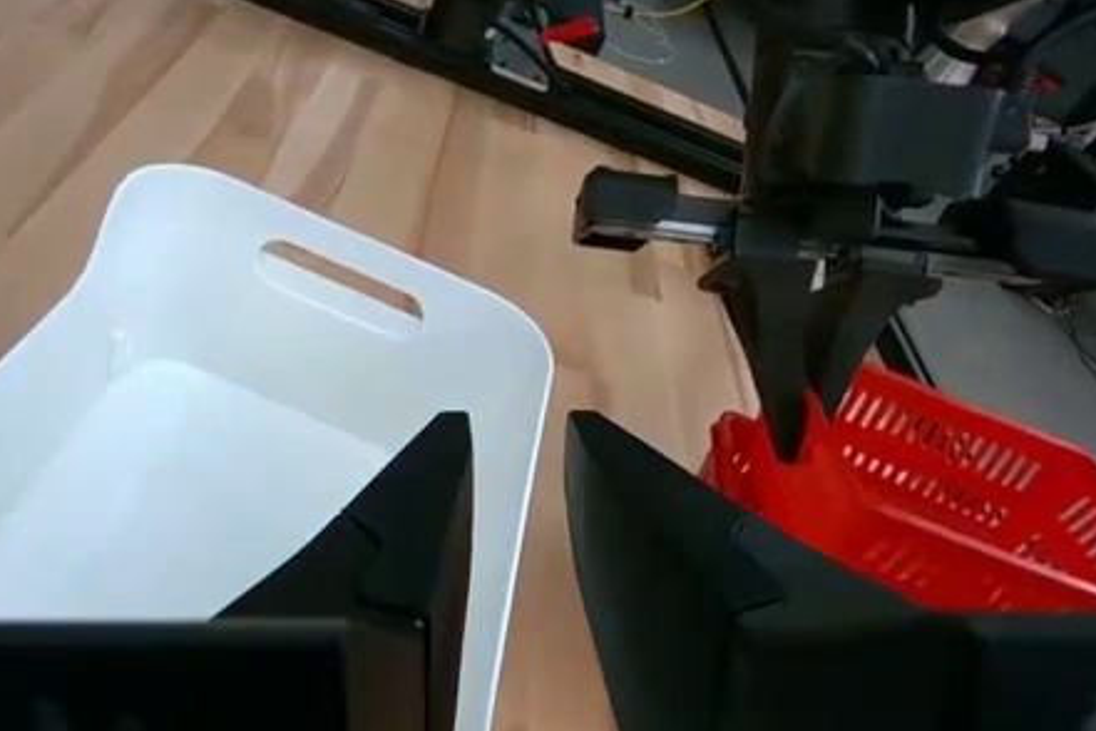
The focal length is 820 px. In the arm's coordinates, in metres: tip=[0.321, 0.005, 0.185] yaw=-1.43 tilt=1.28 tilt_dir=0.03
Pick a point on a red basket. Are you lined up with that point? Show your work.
Red basket: pixel (963, 496)
Spot straight below the gripper: below the picture
Error right in the picture ≈ 0.270 m
Error up in the picture ≈ 0.160 m
Picture right, in the arm's axes = (cos(yaw), sin(yaw)) = (cos(-1.43), sin(-1.43)) = (0.140, -0.990)
Picture up, in the arm's axes = (-sin(yaw), cos(yaw)) = (0.990, 0.140)
Move = error right × picture right + error up × picture up = 0.270 × (0.140, -0.990) + 0.160 × (0.990, 0.140) = (0.196, -0.245) m
Goal = tip + move = (0.321, 0.005) + (0.196, -0.245) = (0.517, -0.240) m
Distance to move = √(0.196² + (-0.245)²) = 0.314 m
Lined up (within 0.02 m)? 0.314 ≥ 0.02, so no
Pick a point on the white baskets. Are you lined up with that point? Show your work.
White baskets: pixel (180, 413)
Spot straight below the gripper: below the picture
Error right in the picture ≈ -0.060 m
Error up in the picture ≈ 0.130 m
Picture right, in the arm's axes = (cos(yaw), sin(yaw)) = (cos(-1.43), sin(-1.43)) = (0.140, -0.990)
Picture up, in the arm's axes = (-sin(yaw), cos(yaw)) = (0.990, 0.140)
Move = error right × picture right + error up × picture up = -0.060 × (0.140, -0.990) + 0.130 × (0.990, 0.140) = (0.120, 0.078) m
Goal = tip + move = (0.321, 0.005) + (0.120, 0.078) = (0.441, 0.083) m
Distance to move = √(0.120² + 0.078²) = 0.143 m
Lined up (within 0.02 m)? 0.143 ≥ 0.02, so no
